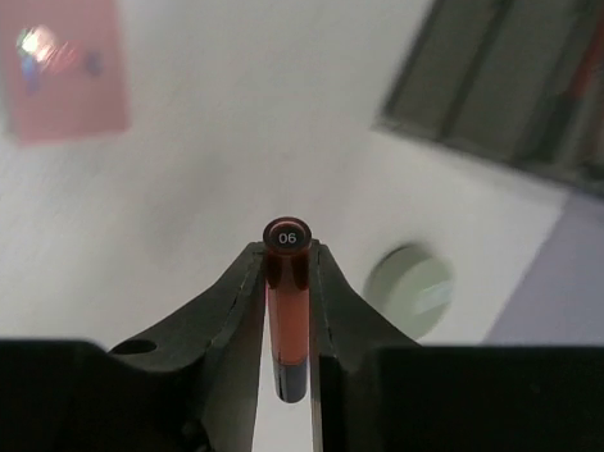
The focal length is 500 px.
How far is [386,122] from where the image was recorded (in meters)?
0.35

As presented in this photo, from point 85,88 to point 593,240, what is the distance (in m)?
0.49

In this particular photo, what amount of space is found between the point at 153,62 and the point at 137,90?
0.65 inches

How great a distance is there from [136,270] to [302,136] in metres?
0.13

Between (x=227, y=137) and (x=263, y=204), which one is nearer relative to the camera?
(x=227, y=137)

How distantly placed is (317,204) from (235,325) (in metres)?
0.26

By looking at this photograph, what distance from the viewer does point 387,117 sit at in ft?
1.15

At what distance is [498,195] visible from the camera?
46.4cm

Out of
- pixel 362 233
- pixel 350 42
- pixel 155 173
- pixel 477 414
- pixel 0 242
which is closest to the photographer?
pixel 477 414

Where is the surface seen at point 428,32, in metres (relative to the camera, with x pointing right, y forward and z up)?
(0.087, 0.335, 0.132)

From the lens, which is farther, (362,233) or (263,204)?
(362,233)

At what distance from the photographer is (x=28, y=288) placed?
261mm

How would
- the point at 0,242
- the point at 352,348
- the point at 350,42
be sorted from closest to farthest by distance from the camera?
1. the point at 352,348
2. the point at 0,242
3. the point at 350,42

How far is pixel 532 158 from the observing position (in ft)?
0.88

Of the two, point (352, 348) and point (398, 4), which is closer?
point (352, 348)

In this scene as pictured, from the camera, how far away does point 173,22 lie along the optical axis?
251 mm

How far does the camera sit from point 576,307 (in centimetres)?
49.4

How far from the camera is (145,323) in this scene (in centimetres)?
30.7

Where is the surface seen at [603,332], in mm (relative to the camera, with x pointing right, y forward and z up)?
(283, 469, -100)

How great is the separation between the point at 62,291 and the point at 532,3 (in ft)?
1.02

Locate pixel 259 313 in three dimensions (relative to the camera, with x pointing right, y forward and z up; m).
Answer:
(-0.010, 0.121, -0.021)

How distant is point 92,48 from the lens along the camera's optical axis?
0.747ft

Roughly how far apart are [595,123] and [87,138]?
0.875 feet
